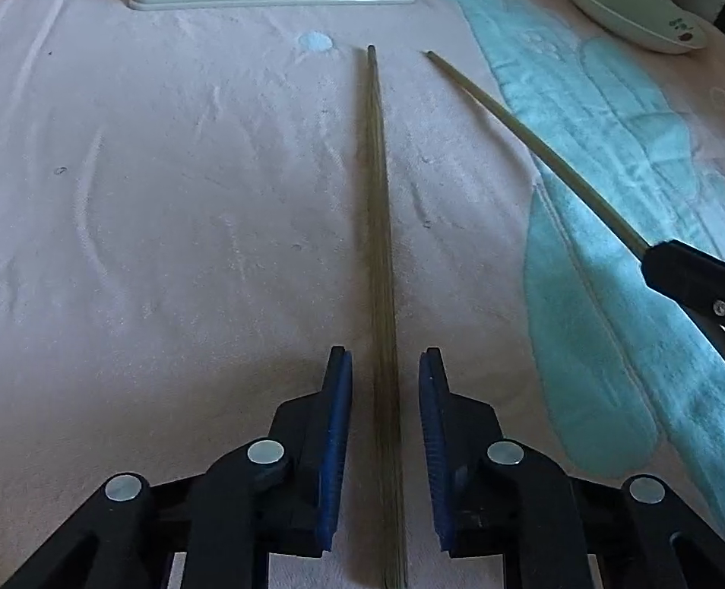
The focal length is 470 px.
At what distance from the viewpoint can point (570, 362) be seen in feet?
0.49

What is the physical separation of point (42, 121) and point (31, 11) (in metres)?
0.13

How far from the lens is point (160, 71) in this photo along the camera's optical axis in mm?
185

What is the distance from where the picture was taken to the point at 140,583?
54mm

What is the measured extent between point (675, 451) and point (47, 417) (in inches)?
7.95

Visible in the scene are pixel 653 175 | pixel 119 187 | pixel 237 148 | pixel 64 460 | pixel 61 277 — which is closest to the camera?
pixel 64 460

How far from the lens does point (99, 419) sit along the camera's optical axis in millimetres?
108

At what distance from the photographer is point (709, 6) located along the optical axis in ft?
1.25

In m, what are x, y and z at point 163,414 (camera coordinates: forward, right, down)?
(0.114, -0.053, 0.033)

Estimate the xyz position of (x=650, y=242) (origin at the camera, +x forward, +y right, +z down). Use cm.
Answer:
(19.2, 13.7, -2.2)

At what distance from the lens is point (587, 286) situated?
16.9 centimetres

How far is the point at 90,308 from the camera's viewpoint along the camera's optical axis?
123 millimetres

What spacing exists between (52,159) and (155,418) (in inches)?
4.37

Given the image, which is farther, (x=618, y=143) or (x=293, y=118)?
(x=618, y=143)

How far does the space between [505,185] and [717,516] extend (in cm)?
16.5

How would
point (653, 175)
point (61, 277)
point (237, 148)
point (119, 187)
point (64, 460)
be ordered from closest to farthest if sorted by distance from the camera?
point (64, 460) < point (61, 277) < point (119, 187) < point (237, 148) < point (653, 175)

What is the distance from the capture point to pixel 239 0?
0.23 meters

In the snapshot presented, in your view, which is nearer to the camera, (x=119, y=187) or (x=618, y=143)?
(x=119, y=187)

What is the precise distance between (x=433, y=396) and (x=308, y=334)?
0.157 feet

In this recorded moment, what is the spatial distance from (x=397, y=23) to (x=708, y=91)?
1.067ft

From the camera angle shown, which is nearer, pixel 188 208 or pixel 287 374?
pixel 287 374

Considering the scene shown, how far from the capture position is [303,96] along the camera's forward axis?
0.634 feet

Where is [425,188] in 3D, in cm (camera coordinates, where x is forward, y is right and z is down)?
(17.7, 2.5, -4.1)
